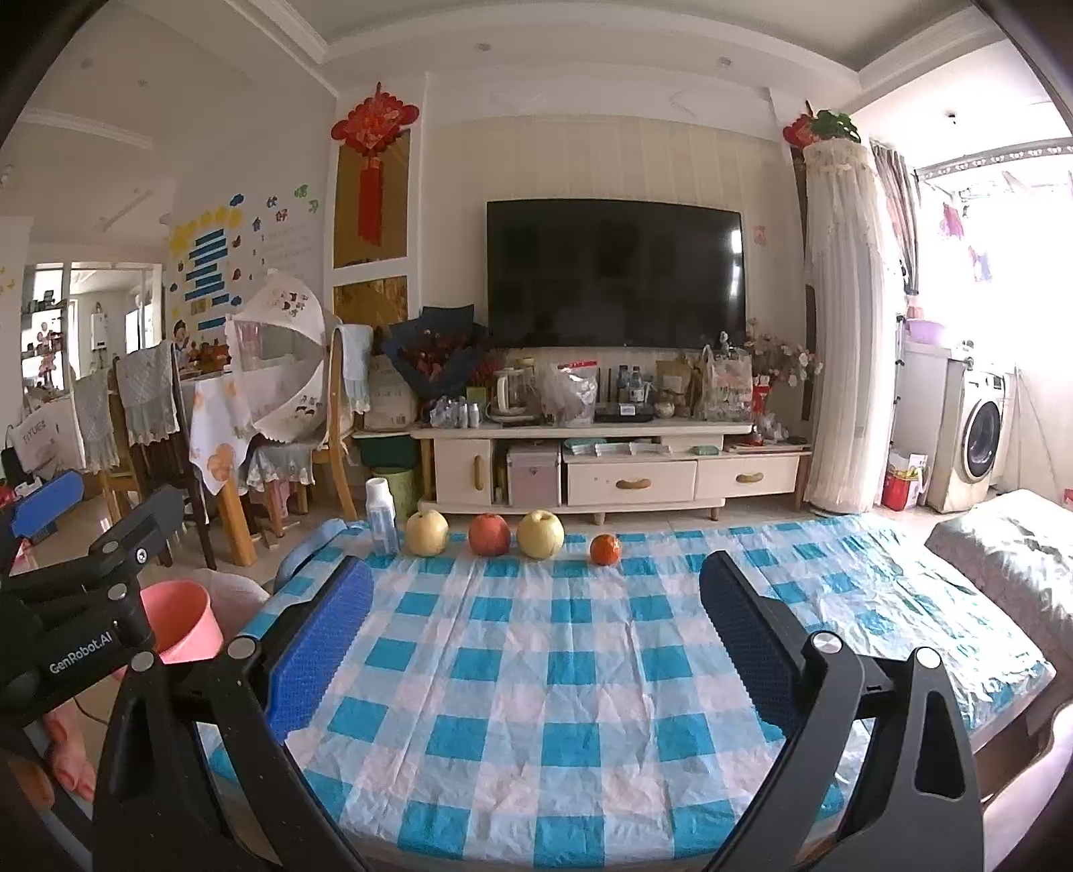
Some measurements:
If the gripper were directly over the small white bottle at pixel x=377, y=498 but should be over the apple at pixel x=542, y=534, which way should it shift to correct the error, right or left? right
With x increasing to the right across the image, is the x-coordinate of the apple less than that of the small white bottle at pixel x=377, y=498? no
